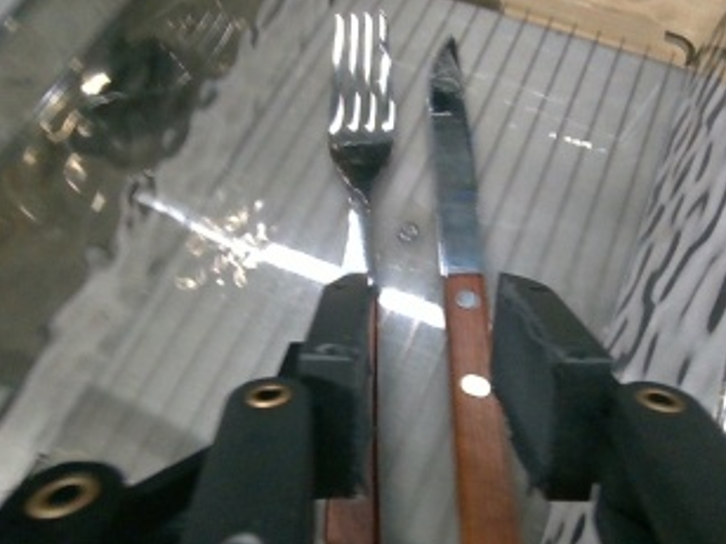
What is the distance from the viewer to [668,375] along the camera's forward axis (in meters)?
0.116

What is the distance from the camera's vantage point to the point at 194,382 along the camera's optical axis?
16.8cm

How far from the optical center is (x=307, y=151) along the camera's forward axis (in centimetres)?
19.6

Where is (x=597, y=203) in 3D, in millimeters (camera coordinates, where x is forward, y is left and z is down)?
(183, -85, -25)

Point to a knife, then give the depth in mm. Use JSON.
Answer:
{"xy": [465, 302], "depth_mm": 165}

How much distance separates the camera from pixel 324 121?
201mm

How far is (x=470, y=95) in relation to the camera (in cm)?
20.4

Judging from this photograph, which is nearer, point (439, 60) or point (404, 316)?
point (404, 316)

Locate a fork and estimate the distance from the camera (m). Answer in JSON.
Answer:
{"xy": [361, 116], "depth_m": 0.197}

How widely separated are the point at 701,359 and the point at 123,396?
16.2 cm

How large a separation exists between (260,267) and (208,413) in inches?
2.01

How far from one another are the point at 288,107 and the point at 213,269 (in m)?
0.072

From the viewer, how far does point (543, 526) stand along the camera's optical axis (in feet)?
0.477

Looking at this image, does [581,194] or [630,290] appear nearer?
[630,290]

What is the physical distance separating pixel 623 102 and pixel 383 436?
15.8 cm

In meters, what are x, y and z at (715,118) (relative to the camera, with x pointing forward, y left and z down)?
(0.152, -0.108, -0.047)

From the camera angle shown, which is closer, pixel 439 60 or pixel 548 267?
pixel 548 267

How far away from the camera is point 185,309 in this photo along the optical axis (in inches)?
6.94

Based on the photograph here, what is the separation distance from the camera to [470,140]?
7.59 inches
